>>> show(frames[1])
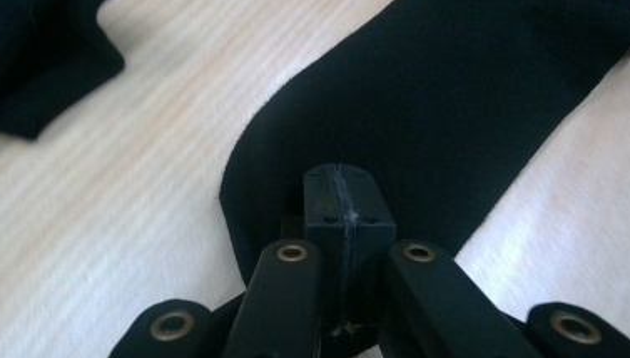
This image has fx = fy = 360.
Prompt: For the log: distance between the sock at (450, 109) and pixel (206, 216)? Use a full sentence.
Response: As the crow flies, the sock at (450, 109) to pixel (206, 216) is 0.083 meters.

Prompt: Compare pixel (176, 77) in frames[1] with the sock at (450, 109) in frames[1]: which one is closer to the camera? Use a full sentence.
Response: Of pixel (176, 77) in frames[1] and the sock at (450, 109) in frames[1], the camera is closer to the sock at (450, 109) in frames[1].

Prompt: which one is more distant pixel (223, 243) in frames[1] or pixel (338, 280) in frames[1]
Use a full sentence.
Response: Of pixel (223, 243) in frames[1] and pixel (338, 280) in frames[1], the camera is farther from pixel (223, 243) in frames[1].

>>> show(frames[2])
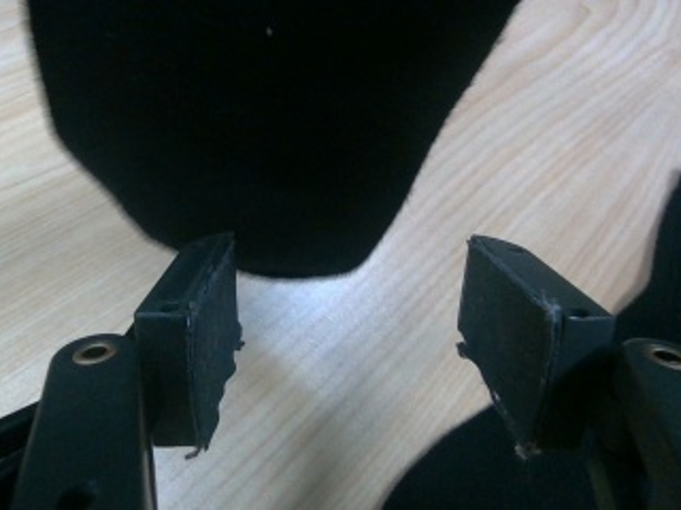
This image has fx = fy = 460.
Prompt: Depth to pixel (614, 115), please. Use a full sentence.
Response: From where the picture was taken, pixel (614, 115) is about 0.259 meters away.

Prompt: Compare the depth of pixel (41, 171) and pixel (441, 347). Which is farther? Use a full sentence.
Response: For pixel (41, 171) versus pixel (441, 347), the deeper object is pixel (41, 171).

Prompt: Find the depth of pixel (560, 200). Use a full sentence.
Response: The camera is separated from pixel (560, 200) by 0.213 meters.

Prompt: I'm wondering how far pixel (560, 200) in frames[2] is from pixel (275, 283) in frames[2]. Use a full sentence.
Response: Pixel (275, 283) in frames[2] and pixel (560, 200) in frames[2] sit about 0.134 meters from each other.

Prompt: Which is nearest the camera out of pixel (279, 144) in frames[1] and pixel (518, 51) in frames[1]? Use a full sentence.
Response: Looking at pixel (279, 144) in frames[1] and pixel (518, 51) in frames[1], what sits nearer the lens is pixel (279, 144) in frames[1].

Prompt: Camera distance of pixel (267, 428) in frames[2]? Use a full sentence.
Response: The depth at pixel (267, 428) in frames[2] is 0.138 meters.

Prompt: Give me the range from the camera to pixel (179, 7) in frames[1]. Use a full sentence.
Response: The distance between the camera and pixel (179, 7) in frames[1] comes out to 0.154 meters.

